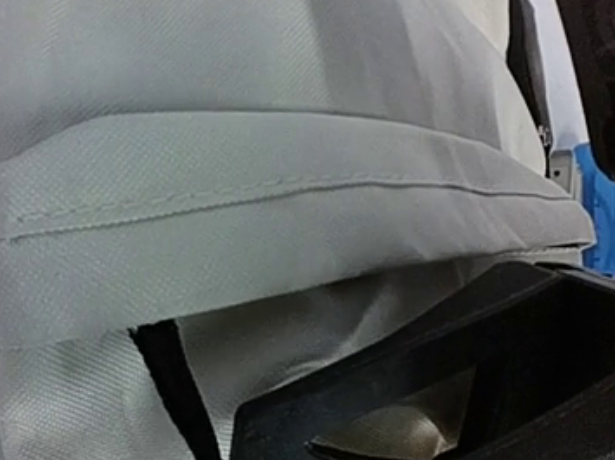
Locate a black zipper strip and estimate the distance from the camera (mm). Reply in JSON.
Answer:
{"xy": [181, 405], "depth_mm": 116}

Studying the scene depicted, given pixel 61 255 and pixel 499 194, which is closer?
pixel 61 255

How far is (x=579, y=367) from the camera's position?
122 mm

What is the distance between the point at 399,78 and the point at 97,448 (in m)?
0.13

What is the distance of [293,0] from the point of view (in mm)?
149

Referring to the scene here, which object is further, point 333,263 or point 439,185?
point 439,185

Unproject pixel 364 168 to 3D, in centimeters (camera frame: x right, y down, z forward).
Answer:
(1.4, -1.4, 13.9)

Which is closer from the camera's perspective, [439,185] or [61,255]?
[61,255]

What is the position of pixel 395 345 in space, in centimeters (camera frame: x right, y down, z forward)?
(1.8, 2.2, 11.3)

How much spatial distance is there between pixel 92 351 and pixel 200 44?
7.7 cm

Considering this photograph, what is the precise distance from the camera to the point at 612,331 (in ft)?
0.37

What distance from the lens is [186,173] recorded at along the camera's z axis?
0.12 meters

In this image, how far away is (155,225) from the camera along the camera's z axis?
4.39 inches

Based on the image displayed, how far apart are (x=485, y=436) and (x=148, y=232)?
0.09 metres

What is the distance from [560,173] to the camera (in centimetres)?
42.9

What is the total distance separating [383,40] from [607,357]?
4.26 inches

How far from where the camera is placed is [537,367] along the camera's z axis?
126mm

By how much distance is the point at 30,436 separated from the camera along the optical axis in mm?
104
